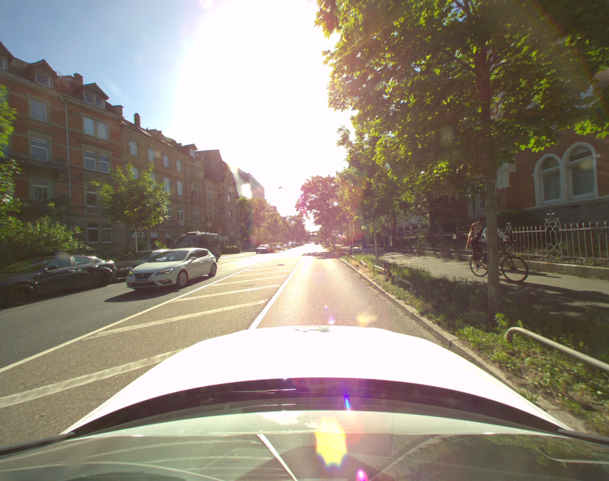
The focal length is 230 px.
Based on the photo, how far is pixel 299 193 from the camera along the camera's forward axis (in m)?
37.9

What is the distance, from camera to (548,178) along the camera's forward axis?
12.9 m

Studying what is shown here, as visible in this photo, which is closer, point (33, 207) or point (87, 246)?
point (87, 246)

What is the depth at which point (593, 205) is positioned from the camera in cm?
1046

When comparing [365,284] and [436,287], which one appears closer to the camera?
[436,287]

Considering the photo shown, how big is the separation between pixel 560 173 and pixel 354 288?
13520 millimetres

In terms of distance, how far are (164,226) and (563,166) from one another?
3866 centimetres

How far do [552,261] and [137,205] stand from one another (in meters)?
20.3

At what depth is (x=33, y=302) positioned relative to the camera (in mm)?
6774

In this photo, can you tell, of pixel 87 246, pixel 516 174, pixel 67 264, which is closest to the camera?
pixel 67 264

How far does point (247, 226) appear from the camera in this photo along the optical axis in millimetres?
64766

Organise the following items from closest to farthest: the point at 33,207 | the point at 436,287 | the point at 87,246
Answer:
the point at 436,287 → the point at 87,246 → the point at 33,207

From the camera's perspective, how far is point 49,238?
42.3ft

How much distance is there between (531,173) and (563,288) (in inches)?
482

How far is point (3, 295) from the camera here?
653 centimetres

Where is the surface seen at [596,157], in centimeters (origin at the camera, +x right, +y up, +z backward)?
(1298, 366, -1027)

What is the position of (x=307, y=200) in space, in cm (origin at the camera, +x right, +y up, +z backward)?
(-28, 640, -3797)

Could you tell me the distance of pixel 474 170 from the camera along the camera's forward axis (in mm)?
3959

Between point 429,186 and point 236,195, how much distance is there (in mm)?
55542

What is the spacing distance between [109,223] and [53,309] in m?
25.7

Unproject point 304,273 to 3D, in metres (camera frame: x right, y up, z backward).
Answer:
(-0.19, -1.54, -10.16)

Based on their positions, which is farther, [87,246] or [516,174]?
[87,246]

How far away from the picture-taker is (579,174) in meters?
11.4
